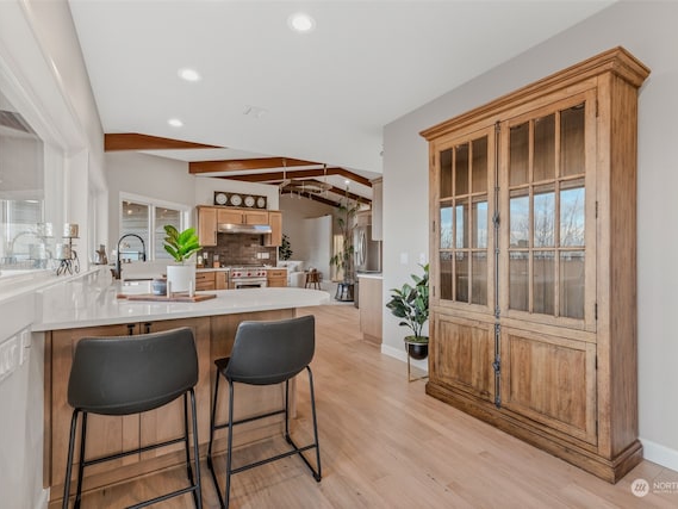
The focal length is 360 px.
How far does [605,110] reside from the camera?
1.87 metres

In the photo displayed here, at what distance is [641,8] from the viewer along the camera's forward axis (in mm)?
2046

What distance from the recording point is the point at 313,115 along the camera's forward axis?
380 cm

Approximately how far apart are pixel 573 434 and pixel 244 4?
3.10 meters

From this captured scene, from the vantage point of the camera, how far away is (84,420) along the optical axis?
60.7 inches

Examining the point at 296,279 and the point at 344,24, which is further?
the point at 296,279

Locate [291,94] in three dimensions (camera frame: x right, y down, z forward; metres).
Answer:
(-0.44, -1.47, 3.32)

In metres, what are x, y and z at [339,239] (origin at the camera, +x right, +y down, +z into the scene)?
(0.00, -0.47, 11.01)

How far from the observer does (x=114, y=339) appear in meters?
1.42

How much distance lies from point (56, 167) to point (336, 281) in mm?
8262

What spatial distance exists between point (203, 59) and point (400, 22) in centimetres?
149

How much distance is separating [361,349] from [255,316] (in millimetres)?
2419

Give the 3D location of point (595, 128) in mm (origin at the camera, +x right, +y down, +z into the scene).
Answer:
(1361, -671, 1917)

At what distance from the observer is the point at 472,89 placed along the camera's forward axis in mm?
3053

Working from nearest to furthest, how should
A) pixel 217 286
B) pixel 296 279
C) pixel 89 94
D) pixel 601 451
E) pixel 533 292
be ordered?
1. pixel 601 451
2. pixel 533 292
3. pixel 89 94
4. pixel 217 286
5. pixel 296 279

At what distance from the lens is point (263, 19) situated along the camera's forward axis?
2.26 m

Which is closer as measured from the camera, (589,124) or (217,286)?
(589,124)

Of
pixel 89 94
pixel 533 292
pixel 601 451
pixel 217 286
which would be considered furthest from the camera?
pixel 217 286

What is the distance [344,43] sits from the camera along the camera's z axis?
2.51 m

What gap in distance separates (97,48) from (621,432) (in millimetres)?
4116

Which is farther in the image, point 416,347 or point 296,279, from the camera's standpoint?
point 296,279

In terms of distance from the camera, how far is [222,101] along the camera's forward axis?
11.4 feet

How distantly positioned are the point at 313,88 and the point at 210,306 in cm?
225
